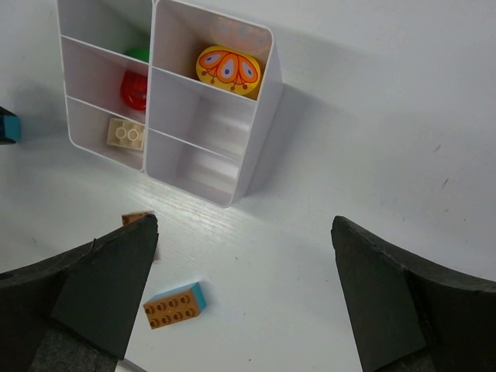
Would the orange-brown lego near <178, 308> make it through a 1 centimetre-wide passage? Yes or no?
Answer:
no
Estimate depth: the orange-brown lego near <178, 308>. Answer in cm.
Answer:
It's about 35.2 centimetres away.
